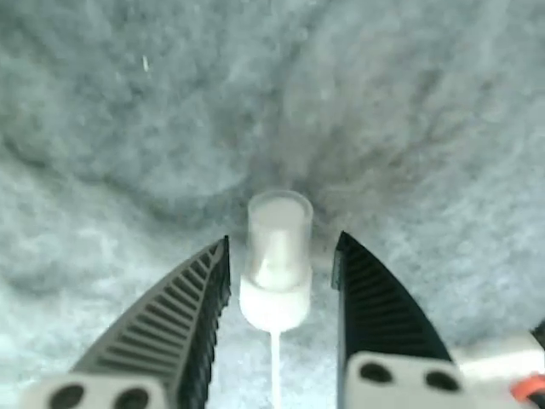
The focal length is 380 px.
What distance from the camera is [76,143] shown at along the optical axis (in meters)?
0.126

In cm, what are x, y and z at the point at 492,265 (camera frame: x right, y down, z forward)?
(10.8, 2.9, 18.9)

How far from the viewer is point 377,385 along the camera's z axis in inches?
2.83

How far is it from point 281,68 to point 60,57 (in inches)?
2.54

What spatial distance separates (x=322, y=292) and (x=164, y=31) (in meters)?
0.129

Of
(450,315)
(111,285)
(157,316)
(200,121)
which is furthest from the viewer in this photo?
(450,315)

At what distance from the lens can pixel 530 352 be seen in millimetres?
219

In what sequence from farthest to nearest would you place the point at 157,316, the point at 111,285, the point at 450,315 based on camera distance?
the point at 450,315 → the point at 111,285 → the point at 157,316

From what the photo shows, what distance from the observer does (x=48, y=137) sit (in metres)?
0.123

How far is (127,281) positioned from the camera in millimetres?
158

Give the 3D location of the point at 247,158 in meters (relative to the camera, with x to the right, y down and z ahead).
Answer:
(-0.009, -0.017, 0.136)

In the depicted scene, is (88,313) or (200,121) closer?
(200,121)

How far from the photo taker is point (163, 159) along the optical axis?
5.20 inches

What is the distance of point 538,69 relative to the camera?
132 millimetres

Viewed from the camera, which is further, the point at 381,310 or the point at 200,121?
the point at 200,121

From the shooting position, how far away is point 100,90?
0.386 ft

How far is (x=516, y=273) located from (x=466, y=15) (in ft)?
0.446

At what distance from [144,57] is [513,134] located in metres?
0.134

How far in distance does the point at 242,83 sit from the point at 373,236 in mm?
88

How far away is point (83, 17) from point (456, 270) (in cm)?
18.3

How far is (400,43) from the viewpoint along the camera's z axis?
0.121 m

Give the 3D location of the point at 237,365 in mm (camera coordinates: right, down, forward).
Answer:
(-19, 88, 212)
